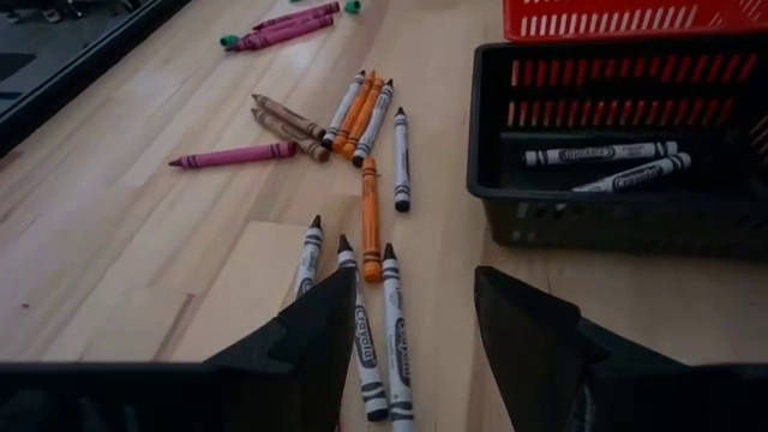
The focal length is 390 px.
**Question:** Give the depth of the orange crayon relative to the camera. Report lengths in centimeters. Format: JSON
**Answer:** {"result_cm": 20.8}

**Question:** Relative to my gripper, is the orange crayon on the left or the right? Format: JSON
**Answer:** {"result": "left"}

